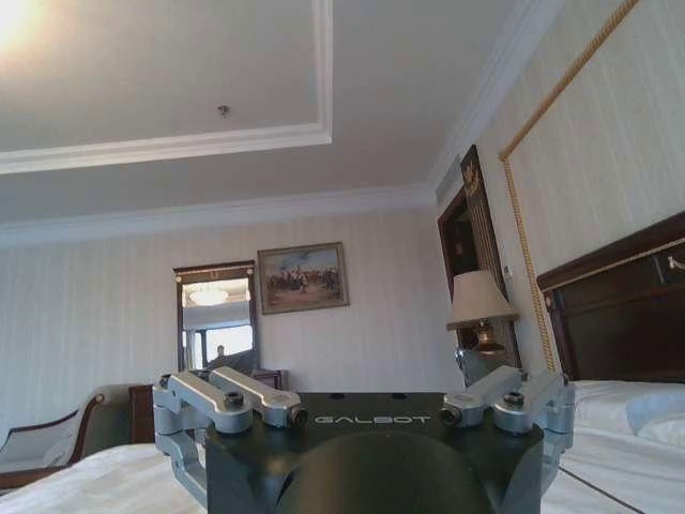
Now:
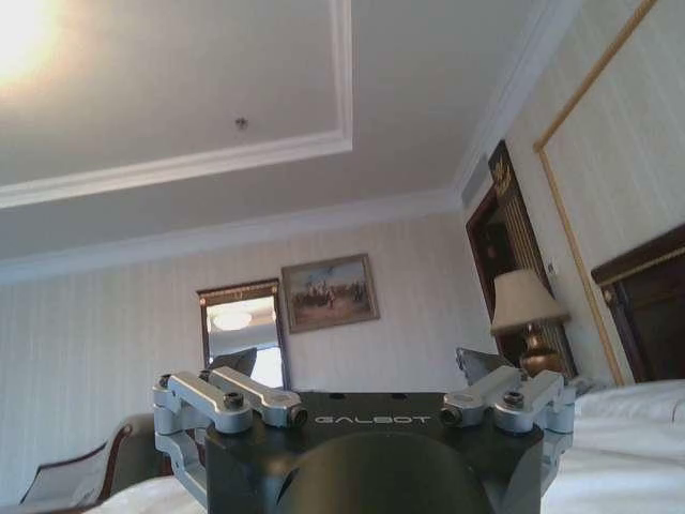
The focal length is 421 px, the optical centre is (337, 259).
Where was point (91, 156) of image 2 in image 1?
[73, 132]
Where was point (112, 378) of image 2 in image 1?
[86, 348]
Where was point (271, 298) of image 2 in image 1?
[246, 279]
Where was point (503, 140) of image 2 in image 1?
[474, 145]
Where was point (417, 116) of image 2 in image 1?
[395, 115]
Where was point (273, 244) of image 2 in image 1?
[251, 227]
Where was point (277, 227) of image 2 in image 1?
[256, 211]
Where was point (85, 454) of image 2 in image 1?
[56, 420]
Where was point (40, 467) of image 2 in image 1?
[11, 430]
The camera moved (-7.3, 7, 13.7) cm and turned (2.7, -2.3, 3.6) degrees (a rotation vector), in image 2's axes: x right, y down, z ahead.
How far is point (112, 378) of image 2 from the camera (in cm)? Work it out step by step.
Match in image 1: (86, 348)
Lens distortion: small
With the camera's turn undone = (86, 348) rotated by (-2.7, 2.3, -3.6) degrees = (112, 382)
Disparity in y = 382 - 378 = 4 px, too small to triangulate
Depth ~ 353.9 cm
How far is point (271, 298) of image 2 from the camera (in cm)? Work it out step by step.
Match in image 1: (246, 279)
Lens distortion: small
With the camera's turn undone = (246, 279) rotated by (-2.7, 2.3, -3.6) degrees = (265, 304)
Disparity in x = 265 - 271 = -6 px, too small to triangulate
Depth ~ 367.5 cm
